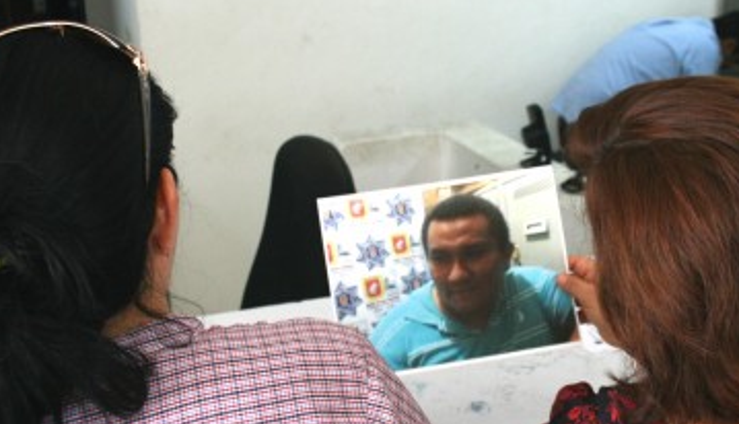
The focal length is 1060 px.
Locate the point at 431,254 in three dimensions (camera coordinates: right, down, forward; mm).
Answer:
(83, 56, 1413)

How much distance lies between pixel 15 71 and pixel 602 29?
321 centimetres

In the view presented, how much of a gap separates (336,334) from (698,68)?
2.97 metres

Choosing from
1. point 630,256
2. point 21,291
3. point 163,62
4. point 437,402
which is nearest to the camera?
point 21,291

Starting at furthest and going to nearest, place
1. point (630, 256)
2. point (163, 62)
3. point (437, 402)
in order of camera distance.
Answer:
point (163, 62) → point (437, 402) → point (630, 256)

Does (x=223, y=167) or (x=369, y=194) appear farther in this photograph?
(x=223, y=167)

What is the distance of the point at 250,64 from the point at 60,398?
266 cm

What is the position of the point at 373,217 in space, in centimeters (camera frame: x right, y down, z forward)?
(1, 1, 140)

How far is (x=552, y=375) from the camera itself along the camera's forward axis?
4.75 ft

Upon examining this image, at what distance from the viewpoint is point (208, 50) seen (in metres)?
3.25

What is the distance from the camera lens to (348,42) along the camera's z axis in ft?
11.2

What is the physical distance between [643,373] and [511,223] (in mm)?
521

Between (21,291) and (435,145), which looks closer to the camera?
(21,291)

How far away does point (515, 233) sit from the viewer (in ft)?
4.62

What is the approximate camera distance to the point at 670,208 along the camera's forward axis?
0.83 metres

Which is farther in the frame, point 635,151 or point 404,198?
point 404,198

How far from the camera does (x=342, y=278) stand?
1.41m

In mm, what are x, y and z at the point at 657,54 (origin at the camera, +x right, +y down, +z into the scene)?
(969, -530, 3546)

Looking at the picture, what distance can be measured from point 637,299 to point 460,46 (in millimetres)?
2767

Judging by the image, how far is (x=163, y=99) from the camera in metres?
0.87

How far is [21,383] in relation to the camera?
69 cm

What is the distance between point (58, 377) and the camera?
27.7 inches

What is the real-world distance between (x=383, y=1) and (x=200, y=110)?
2.22ft
